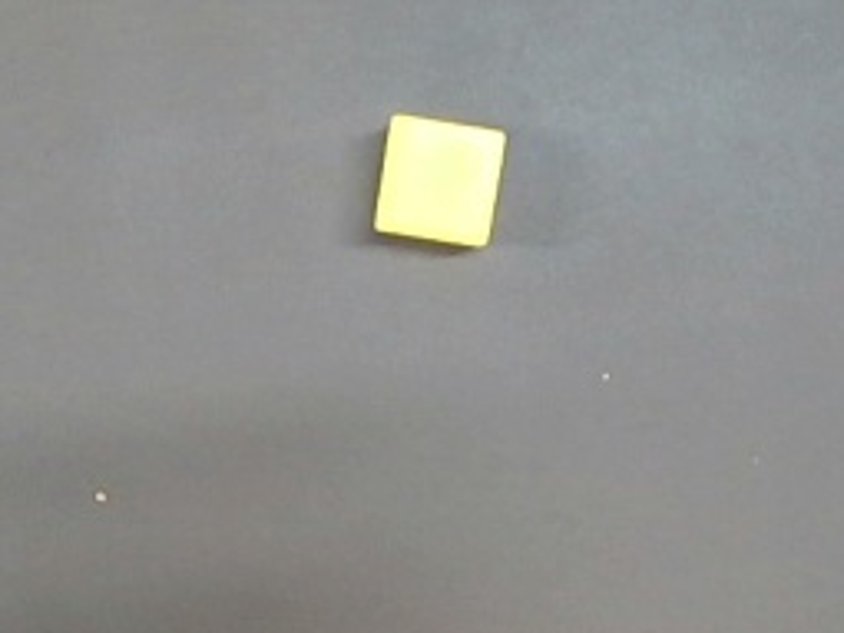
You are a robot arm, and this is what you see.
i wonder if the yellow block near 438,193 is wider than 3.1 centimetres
yes
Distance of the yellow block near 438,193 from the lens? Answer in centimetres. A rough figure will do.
54
